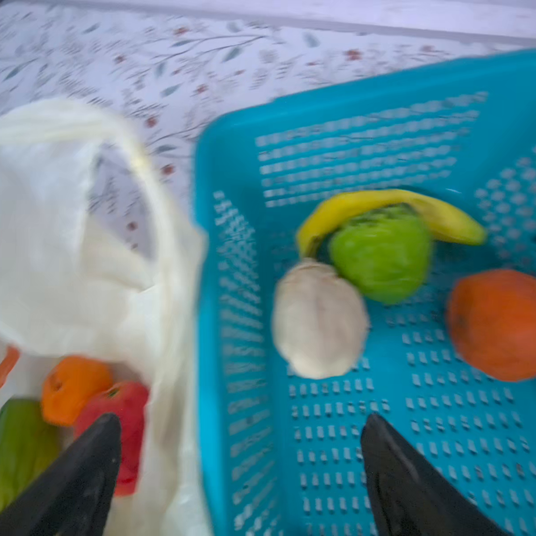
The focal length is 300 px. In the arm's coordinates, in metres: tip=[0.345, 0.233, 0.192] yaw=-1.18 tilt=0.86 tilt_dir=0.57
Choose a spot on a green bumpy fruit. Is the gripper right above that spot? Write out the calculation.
Green bumpy fruit: at (380, 246)
Where the gripper would land: (281, 403)
Error right in the picture ~ 0.082 m
Error up in the picture ~ 0.098 m
Picture right, in the arm's axes = (cos(yaw), sin(yaw)) = (cos(-1.18), sin(-1.18)) = (0.381, -0.925)
Picture up, in the arm's axes = (-sin(yaw), cos(yaw)) = (0.925, 0.381)
Move = error right * picture right + error up * picture up = 0.082 * (0.381, -0.925) + 0.098 * (0.925, 0.381) = (0.122, -0.039) m
Goal = tip + move = (0.345, 0.233) + (0.122, -0.039) = (0.467, 0.194) m
Length of the move = sqrt(0.122**2 + (-0.039)**2) = 0.128 m
Lined up (within 0.02 m)? 0.128 >= 0.02, so no
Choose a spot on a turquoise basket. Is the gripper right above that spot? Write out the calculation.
Turquoise basket: at (502, 135)
Where the gripper would land: (281, 403)
Error right in the picture ~ 0.185 m
Error up in the picture ~ 0.178 m
Picture right, in the arm's axes = (cos(yaw), sin(yaw)) = (cos(-1.18), sin(-1.18)) = (0.381, -0.925)
Picture up, in the arm's axes = (-sin(yaw), cos(yaw)) = (0.925, 0.381)
Move = error right * picture right + error up * picture up = 0.185 * (0.381, -0.925) + 0.178 * (0.925, 0.381) = (0.235, -0.103) m
Goal = tip + move = (0.345, 0.233) + (0.235, -0.103) = (0.580, 0.130) m
Length of the move = sqrt(0.235**2 + (-0.103)**2) = 0.257 m
Lined up (within 0.02 m)? 0.257 >= 0.02, so no
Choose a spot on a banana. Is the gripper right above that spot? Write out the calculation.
Banana: at (451, 226)
Where the gripper would land: (281, 403)
Error right in the picture ~ 0.149 m
Error up in the picture ~ 0.125 m
Picture right, in the arm's axes = (cos(yaw), sin(yaw)) = (cos(-1.18), sin(-1.18)) = (0.381, -0.925)
Picture up, in the arm's axes = (-sin(yaw), cos(yaw)) = (0.925, 0.381)
Move = error right * picture right + error up * picture up = 0.149 * (0.381, -0.925) + 0.125 * (0.925, 0.381) = (0.172, -0.090) m
Goal = tip + move = (0.345, 0.233) + (0.172, -0.090) = (0.517, 0.143) m
Length of the move = sqrt(0.172**2 + (-0.090)**2) = 0.194 m
Lined up (within 0.02 m)? 0.194 >= 0.02, so no
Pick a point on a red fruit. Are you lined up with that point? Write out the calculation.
Red fruit: at (124, 399)
Where the gripper would land: (281, 403)
Error right in the picture ~ -0.110 m
Error up in the picture ~ 0.005 m
Picture right, in the arm's axes = (cos(yaw), sin(yaw)) = (cos(-1.18), sin(-1.18)) = (0.381, -0.925)
Picture up, in the arm's axes = (-sin(yaw), cos(yaw)) = (0.925, 0.381)
Move = error right * picture right + error up * picture up = -0.110 * (0.381, -0.925) + 0.005 * (0.925, 0.381) = (-0.037, 0.104) m
Goal = tip + move = (0.345, 0.233) + (-0.037, 0.104) = (0.308, 0.337) m
Length of the move = sqrt((-0.037)**2 + 0.104**2) = 0.110 m
Lined up (within 0.02 m)? 0.110 >= 0.02, so no
